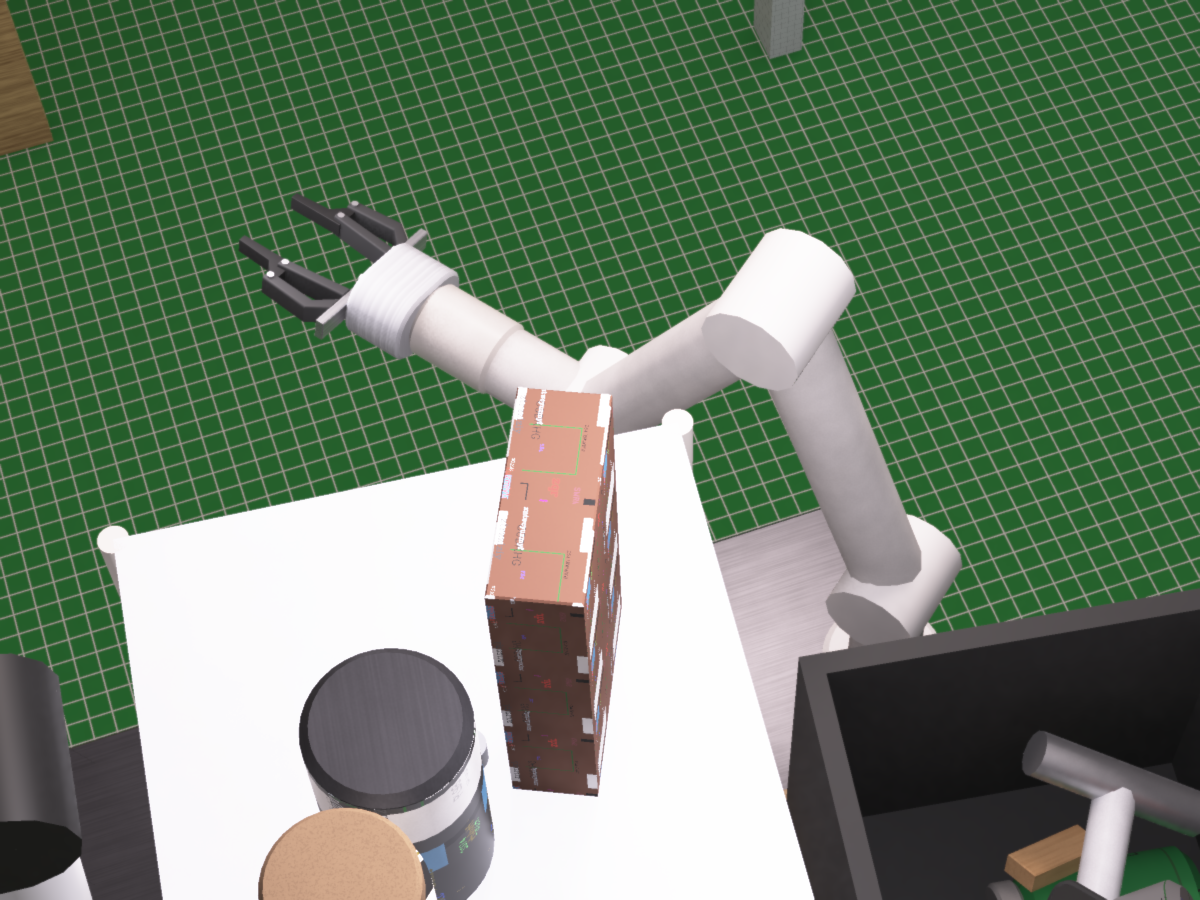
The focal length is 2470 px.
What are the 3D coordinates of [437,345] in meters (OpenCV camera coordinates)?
(-0.101, -0.065, 1.525)

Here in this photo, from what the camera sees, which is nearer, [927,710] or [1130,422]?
[927,710]

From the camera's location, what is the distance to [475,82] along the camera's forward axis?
3.087m

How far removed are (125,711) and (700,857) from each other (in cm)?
172.6

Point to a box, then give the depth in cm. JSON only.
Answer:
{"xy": [556, 589], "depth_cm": 88.8}

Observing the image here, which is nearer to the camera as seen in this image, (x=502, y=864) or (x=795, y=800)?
(x=502, y=864)

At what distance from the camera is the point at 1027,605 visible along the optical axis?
2683 mm

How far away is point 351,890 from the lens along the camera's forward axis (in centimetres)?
85.3

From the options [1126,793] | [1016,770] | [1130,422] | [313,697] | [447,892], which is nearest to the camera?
[313,697]

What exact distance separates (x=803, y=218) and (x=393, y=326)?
1499 millimetres

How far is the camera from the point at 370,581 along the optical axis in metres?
1.088

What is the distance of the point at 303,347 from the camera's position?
113.66 inches

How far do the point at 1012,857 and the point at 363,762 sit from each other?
0.637 m

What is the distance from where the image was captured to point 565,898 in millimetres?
1009

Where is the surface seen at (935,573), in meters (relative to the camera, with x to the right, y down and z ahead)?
(0.201, 0.074, 1.474)

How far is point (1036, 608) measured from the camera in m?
2.680

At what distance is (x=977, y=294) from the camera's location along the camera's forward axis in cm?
289.8

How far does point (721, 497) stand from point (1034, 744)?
1.361m
